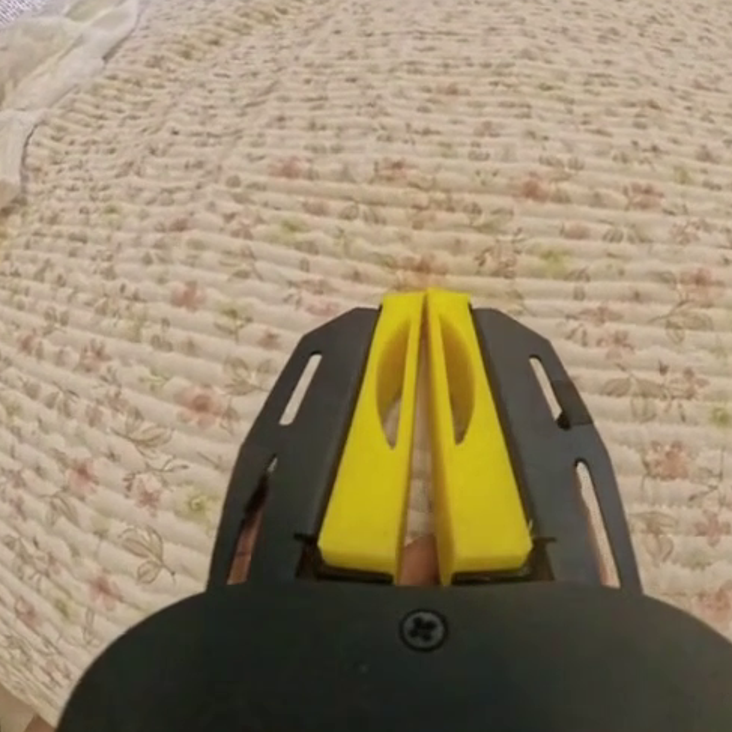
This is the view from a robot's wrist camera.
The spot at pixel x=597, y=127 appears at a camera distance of 7.8 inches.
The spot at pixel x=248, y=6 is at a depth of 14.0 inches.
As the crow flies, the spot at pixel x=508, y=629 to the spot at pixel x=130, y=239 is 10.5 inches.
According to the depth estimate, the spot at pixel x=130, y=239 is 9.1 inches from the camera.
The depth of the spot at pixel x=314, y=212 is 8.2 inches.
